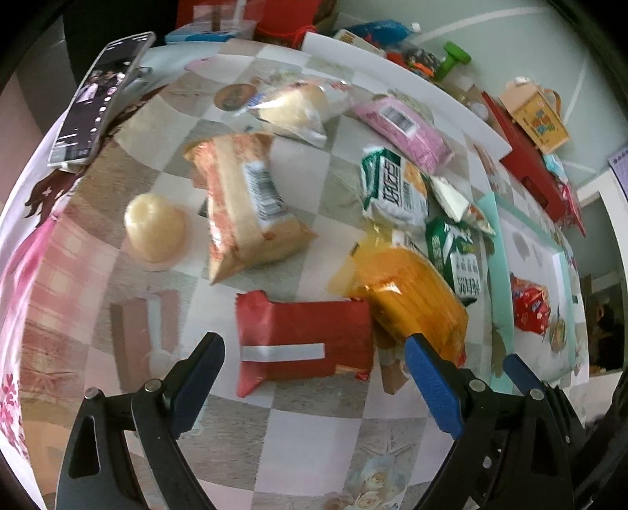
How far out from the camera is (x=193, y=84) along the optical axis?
170mm

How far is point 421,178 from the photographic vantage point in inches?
7.15

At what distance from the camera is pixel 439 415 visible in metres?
0.070

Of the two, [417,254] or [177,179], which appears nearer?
[417,254]

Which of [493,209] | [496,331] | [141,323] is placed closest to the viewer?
[141,323]

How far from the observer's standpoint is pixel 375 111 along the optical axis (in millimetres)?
195

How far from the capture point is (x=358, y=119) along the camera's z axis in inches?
8.58

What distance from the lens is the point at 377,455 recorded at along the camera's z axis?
13.3 centimetres

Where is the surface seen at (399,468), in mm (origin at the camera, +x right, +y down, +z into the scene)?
(68, 157, 133)

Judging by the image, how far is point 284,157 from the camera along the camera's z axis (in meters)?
0.179

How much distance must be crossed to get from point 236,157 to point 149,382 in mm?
120

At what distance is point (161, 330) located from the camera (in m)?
0.123

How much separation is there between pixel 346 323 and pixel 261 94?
18.3 cm

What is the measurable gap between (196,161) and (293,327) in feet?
0.389

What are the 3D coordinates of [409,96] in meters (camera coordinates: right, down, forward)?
(0.137, -0.247, 0.257)

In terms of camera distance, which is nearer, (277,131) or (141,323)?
(141,323)

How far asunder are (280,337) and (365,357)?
0.162ft
